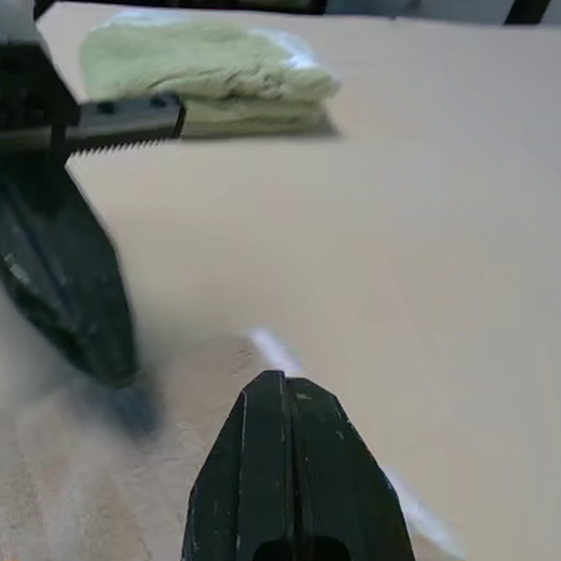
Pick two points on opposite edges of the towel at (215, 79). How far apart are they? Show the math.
Real span ~ 18.0 cm
Edge pixels: (80, 56), (325, 98)
Span in pixels = sqrt((325 - 80)**2 + (98 - 56)**2) = 249 px
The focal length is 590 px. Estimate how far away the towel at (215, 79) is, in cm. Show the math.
Depth = focal length * real span / span in pixels = 590 * 18.0 / 249 = 42.7 cm
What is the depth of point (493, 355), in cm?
31.0
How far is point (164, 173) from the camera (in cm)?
37.0
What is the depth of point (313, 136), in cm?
44.1
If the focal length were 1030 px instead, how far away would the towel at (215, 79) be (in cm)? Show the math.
Depth = focal length * real span / span in pixels = 1030 * 18.0 / 249 = 74.5 cm
